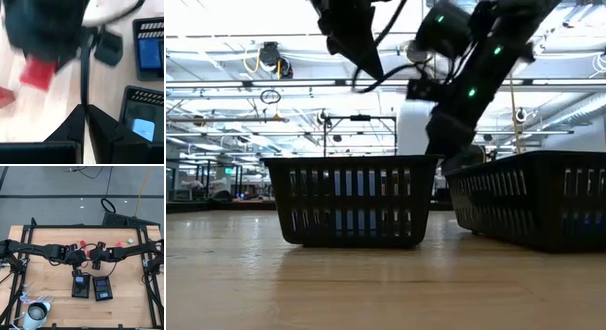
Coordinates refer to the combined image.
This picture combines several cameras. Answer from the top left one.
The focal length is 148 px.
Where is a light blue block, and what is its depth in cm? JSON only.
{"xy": [143, 128], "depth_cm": 21.5}
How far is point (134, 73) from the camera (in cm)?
29.0
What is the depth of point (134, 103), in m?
0.277
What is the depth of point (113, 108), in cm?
28.2
